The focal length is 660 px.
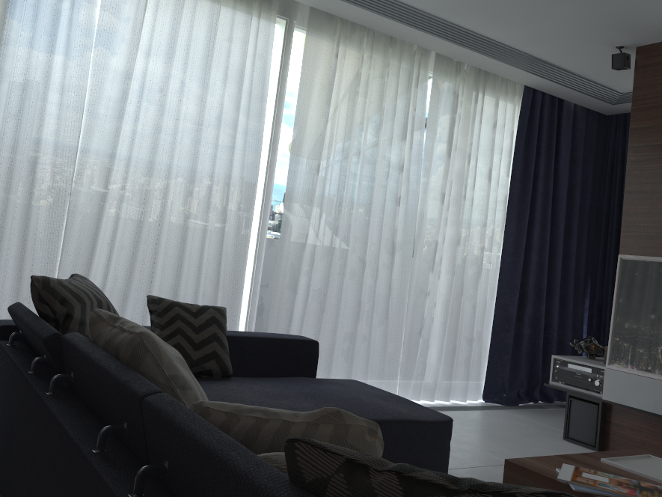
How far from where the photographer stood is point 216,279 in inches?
157

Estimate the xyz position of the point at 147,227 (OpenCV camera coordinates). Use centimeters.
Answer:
(-106, -12, 379)

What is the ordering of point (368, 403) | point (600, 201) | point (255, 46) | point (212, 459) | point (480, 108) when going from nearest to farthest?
point (212, 459) < point (368, 403) < point (255, 46) < point (480, 108) < point (600, 201)

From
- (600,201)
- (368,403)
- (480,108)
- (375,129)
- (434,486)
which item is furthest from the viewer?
(600,201)

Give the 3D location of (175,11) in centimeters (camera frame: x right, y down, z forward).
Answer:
(-91, -138, 375)

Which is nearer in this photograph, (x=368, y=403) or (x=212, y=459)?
(x=212, y=459)

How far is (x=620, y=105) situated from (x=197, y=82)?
12.0 feet

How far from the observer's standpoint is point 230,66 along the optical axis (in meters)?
4.02

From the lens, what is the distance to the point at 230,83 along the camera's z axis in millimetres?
4028

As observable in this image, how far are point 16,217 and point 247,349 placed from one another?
54.6 inches

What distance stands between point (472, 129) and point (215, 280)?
234 centimetres

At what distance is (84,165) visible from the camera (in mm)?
3547

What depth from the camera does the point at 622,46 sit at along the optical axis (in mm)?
4244

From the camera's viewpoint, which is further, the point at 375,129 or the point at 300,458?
the point at 375,129

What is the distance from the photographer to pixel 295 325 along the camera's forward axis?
432 centimetres

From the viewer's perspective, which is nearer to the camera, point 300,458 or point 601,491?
point 300,458

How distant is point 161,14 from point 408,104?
1.82m

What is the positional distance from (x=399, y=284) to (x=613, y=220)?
90.7 inches

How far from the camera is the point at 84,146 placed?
3.54m

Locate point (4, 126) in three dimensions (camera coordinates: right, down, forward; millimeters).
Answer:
(-1698, -634, 3356)

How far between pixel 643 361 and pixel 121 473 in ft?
11.2

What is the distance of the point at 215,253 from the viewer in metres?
4.00

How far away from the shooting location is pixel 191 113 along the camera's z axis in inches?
153
